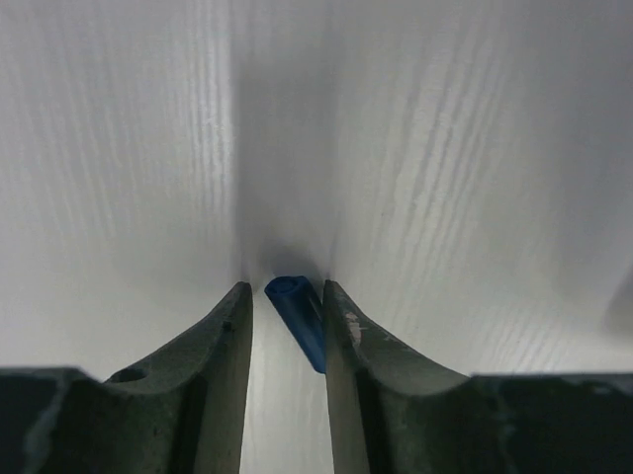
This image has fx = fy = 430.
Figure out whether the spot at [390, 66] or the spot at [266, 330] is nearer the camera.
spot at [390, 66]

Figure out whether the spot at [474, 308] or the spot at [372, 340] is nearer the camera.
spot at [372, 340]

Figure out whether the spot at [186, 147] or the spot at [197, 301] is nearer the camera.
spot at [186, 147]

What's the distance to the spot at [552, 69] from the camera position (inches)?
4.5

